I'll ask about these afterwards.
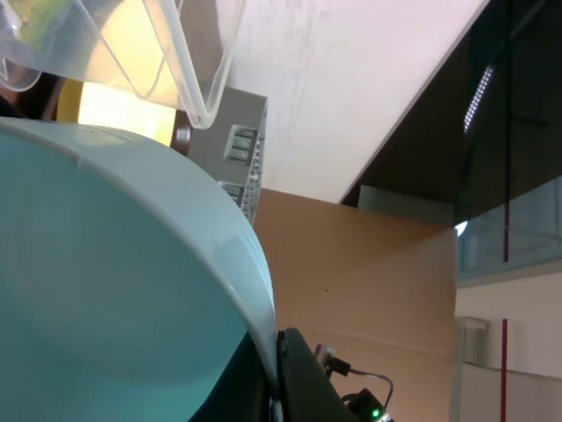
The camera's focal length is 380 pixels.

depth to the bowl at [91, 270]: 13.1 centimeters
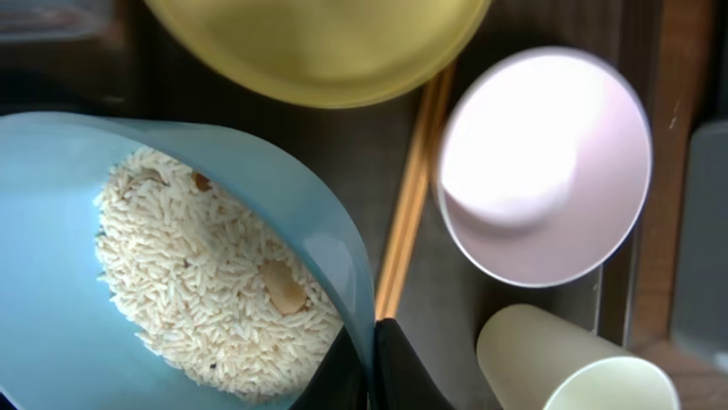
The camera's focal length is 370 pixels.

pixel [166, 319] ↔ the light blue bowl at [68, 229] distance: 4.1 centimeters
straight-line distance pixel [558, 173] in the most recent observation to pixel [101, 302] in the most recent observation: 24.6 centimeters
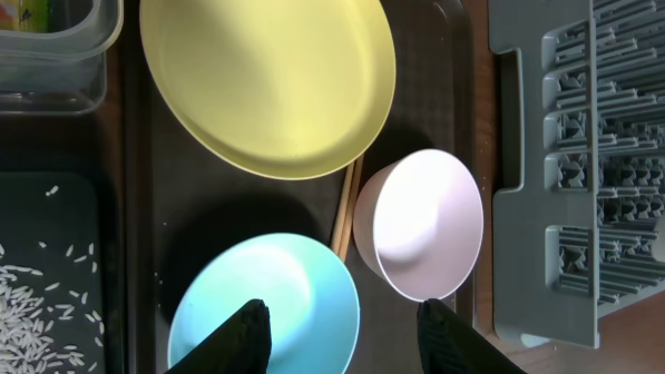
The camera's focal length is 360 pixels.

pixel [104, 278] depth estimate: 21.1 centimeters
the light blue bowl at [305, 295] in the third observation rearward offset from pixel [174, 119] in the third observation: 4.1 centimeters
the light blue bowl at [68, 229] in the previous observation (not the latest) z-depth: 11.2 centimeters
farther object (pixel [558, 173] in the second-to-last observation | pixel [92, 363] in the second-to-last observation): pixel [558, 173] in the second-to-last observation
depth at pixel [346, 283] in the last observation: 24.3 centimeters
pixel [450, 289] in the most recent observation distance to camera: 29.1 centimeters
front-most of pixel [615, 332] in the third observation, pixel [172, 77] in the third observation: pixel [172, 77] in the third observation
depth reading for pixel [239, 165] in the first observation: 57.3 centimeters
